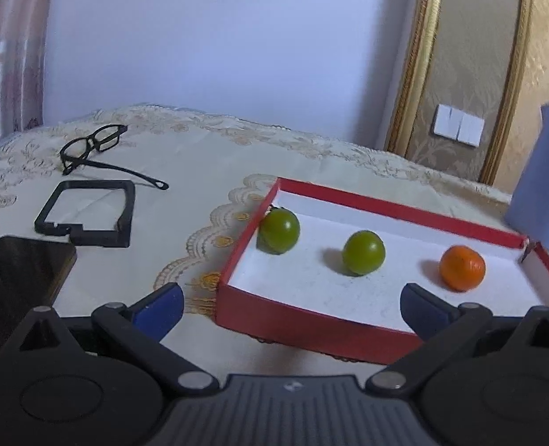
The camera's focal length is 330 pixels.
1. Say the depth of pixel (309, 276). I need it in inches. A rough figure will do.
10 in
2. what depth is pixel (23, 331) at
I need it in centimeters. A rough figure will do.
7 cm
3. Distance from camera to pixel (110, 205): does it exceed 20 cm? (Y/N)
Y
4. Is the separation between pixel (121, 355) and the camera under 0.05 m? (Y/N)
N
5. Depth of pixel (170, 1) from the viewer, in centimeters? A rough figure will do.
80 cm
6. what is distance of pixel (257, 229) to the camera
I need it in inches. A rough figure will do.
11 in
